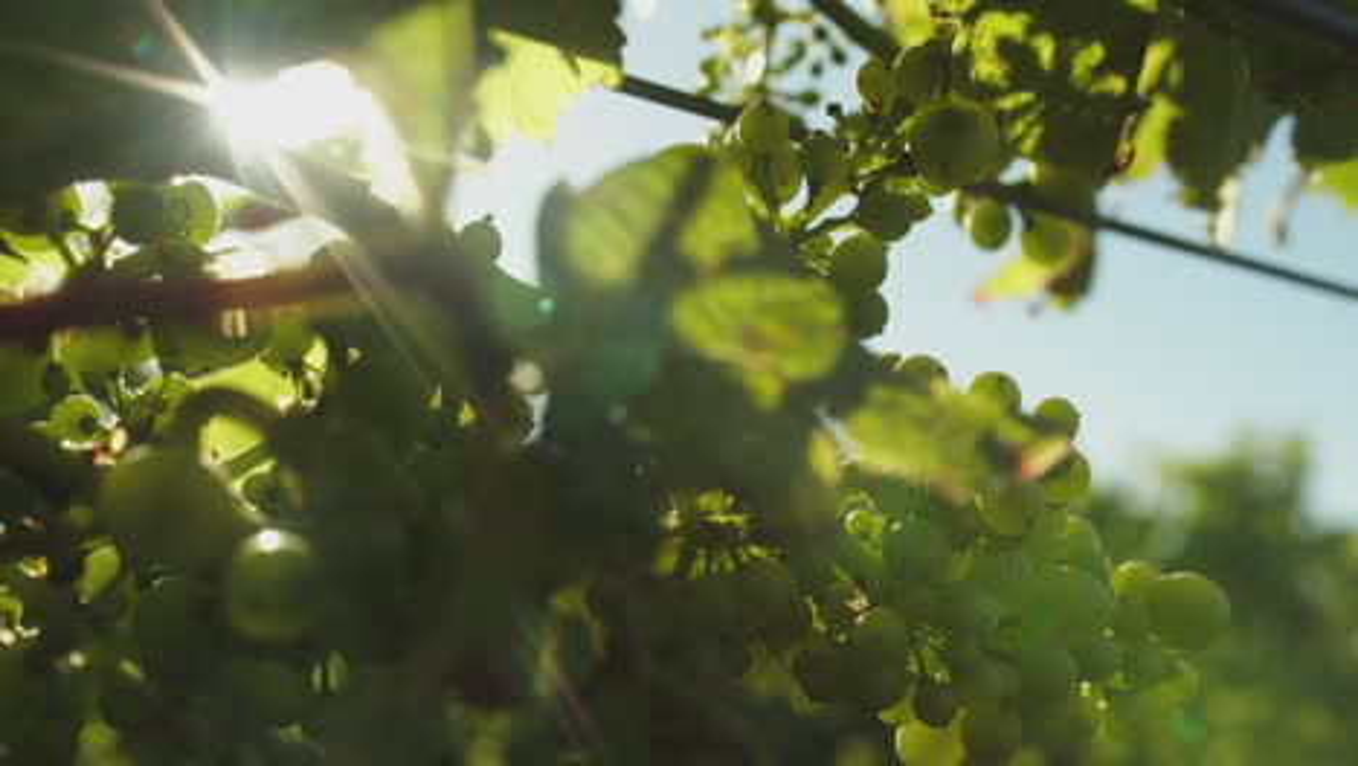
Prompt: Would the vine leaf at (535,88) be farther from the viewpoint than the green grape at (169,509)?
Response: Yes.

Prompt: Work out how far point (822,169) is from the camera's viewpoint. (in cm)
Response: About 24.0 centimeters.

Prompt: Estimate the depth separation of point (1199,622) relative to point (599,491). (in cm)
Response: About 13.1 centimeters.

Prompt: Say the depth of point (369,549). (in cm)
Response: About 14.4 centimeters.

